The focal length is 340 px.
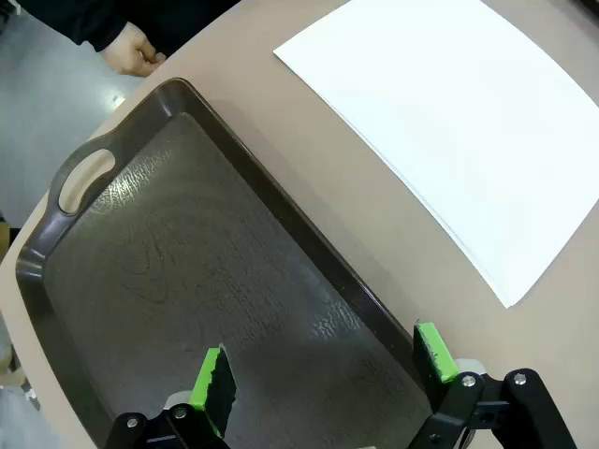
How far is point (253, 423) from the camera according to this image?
23.8 cm

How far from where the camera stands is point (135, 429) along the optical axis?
8.1 centimetres

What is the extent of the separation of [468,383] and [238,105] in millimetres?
269

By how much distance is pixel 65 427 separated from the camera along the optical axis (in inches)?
10.46

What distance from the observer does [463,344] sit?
0.734ft

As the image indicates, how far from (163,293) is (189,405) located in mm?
187

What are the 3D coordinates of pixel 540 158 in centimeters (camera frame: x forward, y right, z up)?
(22.9, 19.9, 6.8)

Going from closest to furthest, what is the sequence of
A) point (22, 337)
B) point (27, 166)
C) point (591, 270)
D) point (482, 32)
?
point (591, 270)
point (482, 32)
point (22, 337)
point (27, 166)

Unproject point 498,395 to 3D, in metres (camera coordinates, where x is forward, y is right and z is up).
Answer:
(0.085, 0.060, -0.048)

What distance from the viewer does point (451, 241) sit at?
234 millimetres

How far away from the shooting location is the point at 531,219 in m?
0.225

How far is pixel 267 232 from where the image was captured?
255 mm

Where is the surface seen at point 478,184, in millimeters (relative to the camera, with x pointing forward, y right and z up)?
(235, 136, 43)

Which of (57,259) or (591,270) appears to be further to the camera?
(57,259)

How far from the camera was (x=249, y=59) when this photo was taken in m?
0.280

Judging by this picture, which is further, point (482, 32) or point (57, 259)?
point (57, 259)

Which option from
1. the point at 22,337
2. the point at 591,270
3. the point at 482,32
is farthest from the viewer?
the point at 22,337

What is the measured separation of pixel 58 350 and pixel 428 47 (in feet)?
1.494

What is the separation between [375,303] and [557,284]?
157 mm

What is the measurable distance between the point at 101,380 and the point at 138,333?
73mm

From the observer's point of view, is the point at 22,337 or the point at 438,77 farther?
the point at 22,337

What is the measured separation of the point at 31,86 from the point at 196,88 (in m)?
2.220

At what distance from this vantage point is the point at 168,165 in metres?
0.276
